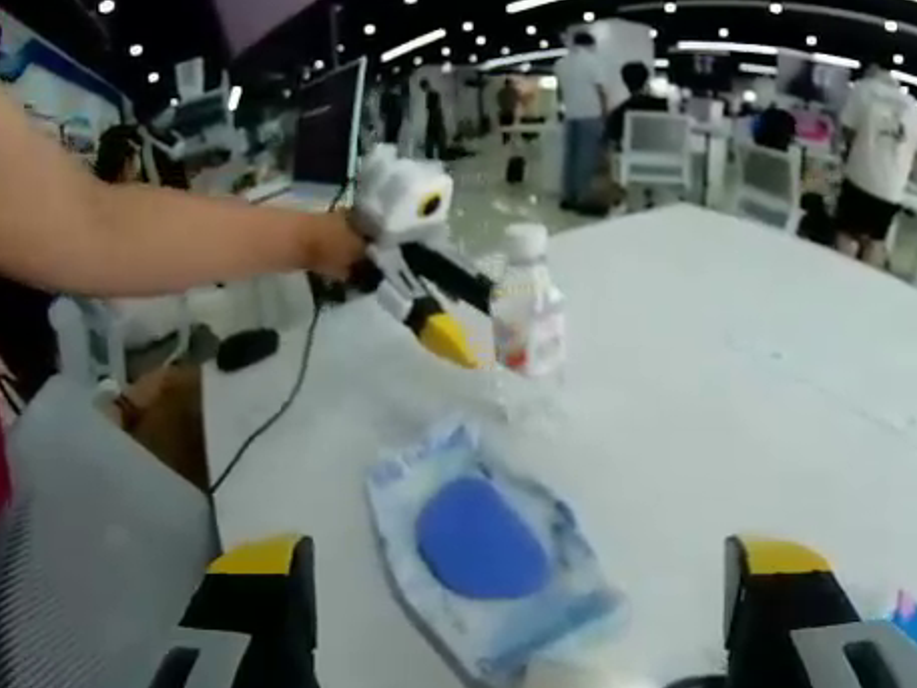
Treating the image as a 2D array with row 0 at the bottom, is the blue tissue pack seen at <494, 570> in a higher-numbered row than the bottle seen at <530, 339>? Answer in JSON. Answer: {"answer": "no"}
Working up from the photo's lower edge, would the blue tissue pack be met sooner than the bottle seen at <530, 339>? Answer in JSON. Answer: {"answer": "yes"}
